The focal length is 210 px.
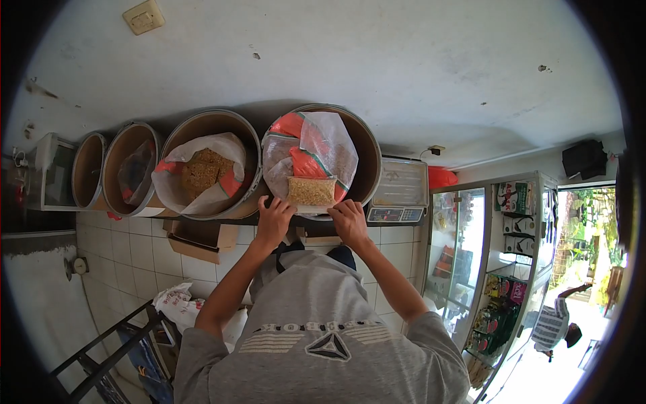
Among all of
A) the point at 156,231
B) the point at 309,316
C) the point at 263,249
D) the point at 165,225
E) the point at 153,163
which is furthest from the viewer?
the point at 156,231

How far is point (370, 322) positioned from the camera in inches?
10.69

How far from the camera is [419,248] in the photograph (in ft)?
4.76

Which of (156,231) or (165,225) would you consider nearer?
(165,225)

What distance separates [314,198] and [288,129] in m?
0.21

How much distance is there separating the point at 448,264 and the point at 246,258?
1.56m

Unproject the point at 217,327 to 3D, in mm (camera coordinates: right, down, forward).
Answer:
(-198, 251, 322)

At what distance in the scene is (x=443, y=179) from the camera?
4.514 ft

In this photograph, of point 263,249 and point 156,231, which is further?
point 156,231

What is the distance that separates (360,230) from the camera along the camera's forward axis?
0.51m

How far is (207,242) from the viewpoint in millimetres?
1102

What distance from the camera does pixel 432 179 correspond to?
141.8 centimetres

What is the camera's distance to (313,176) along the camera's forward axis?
0.59 metres

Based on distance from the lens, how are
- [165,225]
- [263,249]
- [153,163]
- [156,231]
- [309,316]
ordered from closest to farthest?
1. [309,316]
2. [263,249]
3. [153,163]
4. [165,225]
5. [156,231]

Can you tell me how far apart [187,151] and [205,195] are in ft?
0.53

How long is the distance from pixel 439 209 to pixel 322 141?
3.871 feet

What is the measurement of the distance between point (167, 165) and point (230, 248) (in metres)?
0.79

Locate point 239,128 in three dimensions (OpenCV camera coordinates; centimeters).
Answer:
(-25.1, -23.7, 61.1)

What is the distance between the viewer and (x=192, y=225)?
1063 millimetres

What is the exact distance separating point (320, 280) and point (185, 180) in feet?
2.10

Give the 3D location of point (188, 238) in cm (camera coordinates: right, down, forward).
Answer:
(-79.6, 22.7, 109.3)

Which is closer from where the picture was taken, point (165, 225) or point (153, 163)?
point (153, 163)

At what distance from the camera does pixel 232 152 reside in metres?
0.55
